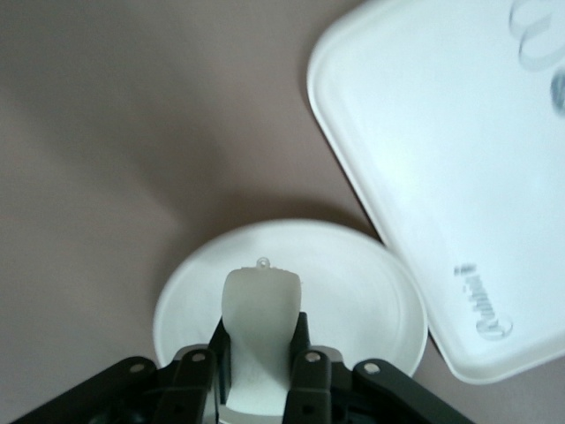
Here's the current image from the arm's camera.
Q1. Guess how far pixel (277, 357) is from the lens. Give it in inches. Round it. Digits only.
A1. 5

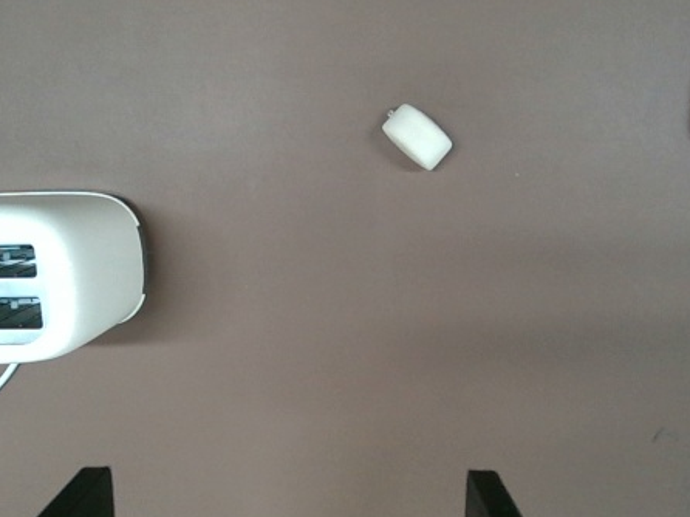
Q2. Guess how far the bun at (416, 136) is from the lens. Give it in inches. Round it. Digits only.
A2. 22

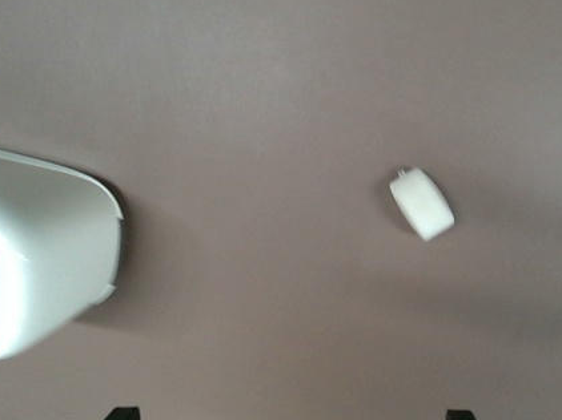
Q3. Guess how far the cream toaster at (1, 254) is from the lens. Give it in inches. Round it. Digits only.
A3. 15

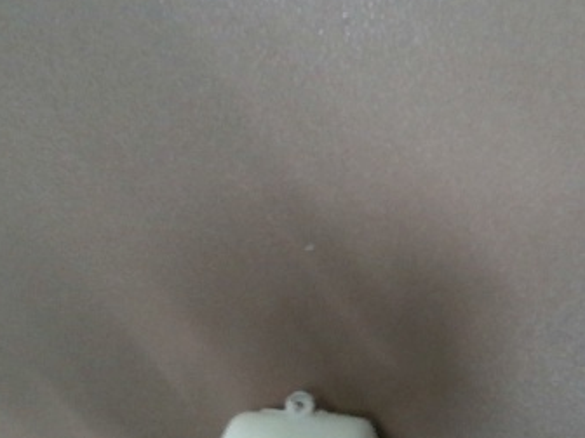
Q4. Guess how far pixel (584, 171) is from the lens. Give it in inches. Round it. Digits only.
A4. 5

